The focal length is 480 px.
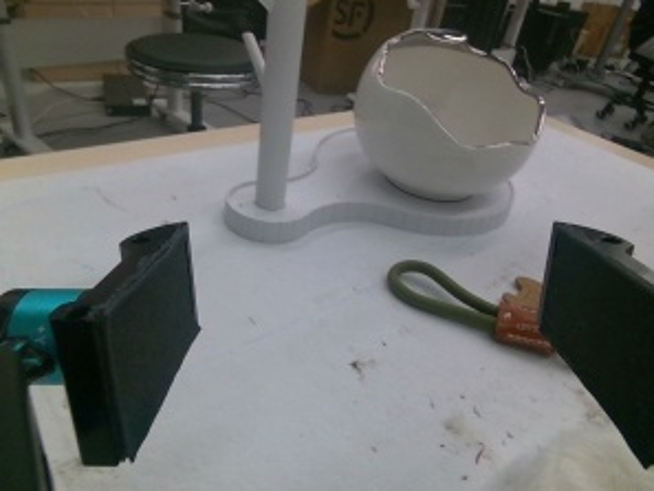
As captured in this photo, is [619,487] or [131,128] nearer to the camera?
[619,487]

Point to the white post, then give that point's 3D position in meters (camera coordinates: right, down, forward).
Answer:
(280, 93), at (-0.027, -0.088, 0.276)

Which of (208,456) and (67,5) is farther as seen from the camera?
(67,5)

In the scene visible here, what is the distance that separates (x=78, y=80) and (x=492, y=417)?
2.558 metres

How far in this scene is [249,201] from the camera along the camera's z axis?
320 millimetres

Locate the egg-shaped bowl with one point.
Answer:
(448,119)

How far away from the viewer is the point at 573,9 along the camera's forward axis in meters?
3.765

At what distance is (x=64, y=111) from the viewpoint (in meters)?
1.987

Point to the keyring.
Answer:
[476,307]

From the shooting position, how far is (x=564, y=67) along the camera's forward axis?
13.043 feet

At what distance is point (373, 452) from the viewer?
195 millimetres

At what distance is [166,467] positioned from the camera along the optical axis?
6.96 inches

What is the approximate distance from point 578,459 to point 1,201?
35.1 centimetres

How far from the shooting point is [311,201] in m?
0.333

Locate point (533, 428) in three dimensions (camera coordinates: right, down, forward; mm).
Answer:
(95, 84, 217)

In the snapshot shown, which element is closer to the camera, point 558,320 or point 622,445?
point 558,320

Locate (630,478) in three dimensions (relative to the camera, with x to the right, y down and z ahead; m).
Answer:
(0.130, 0.100, 0.203)

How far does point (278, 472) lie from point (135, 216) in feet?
0.638

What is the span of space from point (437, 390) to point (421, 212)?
147 millimetres

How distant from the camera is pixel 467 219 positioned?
0.344 metres
